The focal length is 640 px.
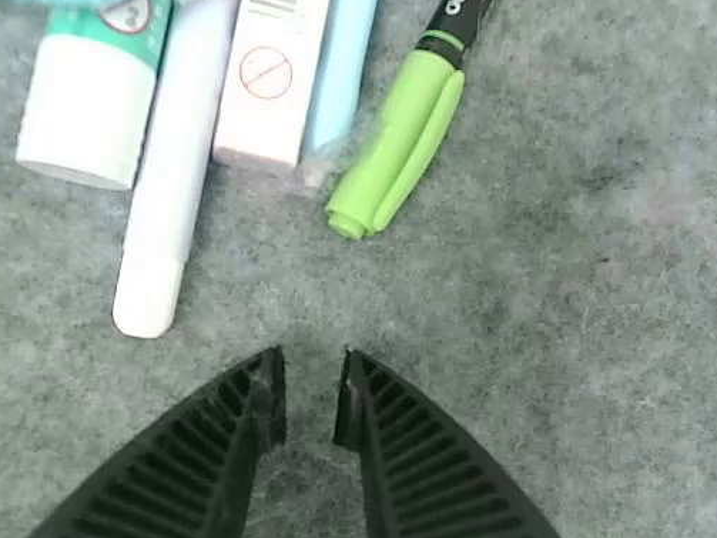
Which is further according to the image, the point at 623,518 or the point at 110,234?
the point at 623,518

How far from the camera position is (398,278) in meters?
0.139

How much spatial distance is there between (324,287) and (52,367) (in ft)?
0.180

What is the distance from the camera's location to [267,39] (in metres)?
0.118

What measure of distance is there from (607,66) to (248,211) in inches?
3.60

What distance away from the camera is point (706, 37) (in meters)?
0.161

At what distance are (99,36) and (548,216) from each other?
10.0 centimetres

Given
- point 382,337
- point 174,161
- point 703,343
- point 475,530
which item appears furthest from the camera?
point 703,343

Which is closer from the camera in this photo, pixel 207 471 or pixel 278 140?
pixel 207 471

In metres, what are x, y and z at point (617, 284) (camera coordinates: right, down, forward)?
(0.061, 0.004, 0.153)

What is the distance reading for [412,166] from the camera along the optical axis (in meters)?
0.130

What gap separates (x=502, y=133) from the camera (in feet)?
0.479

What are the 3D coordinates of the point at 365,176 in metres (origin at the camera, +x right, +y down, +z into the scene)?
(0.001, -0.018, 0.127)

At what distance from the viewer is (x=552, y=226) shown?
0.488 ft

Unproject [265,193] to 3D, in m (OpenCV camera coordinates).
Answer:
(-0.019, -0.016, 0.132)

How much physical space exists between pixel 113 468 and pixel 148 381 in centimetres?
3.5

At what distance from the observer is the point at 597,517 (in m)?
0.151

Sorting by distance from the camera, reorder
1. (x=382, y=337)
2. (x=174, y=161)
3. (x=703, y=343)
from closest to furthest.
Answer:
(x=174, y=161) < (x=382, y=337) < (x=703, y=343)

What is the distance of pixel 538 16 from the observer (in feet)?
0.489

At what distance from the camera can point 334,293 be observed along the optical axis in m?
0.135

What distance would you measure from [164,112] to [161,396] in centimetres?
5.5

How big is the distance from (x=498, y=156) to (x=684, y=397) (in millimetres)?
74

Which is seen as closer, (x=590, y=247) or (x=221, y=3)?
(x=221, y=3)
